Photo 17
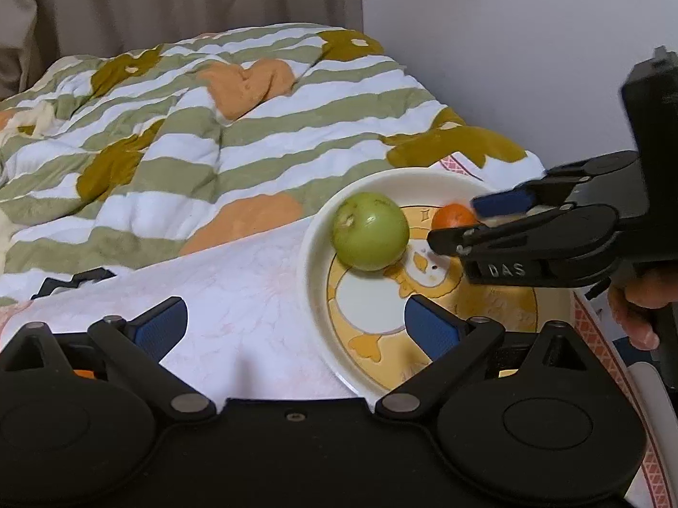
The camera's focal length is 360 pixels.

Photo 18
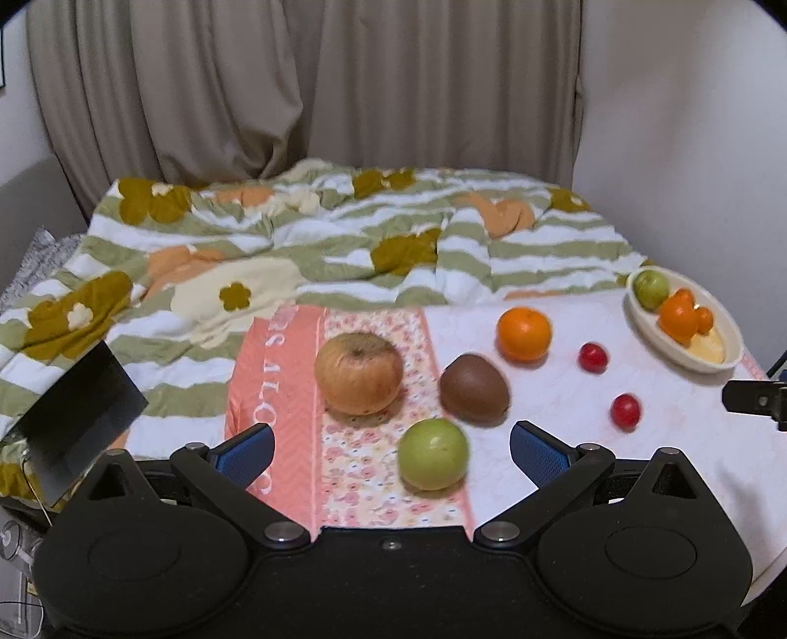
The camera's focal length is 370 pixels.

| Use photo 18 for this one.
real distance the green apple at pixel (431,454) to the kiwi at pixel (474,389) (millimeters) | 75 |
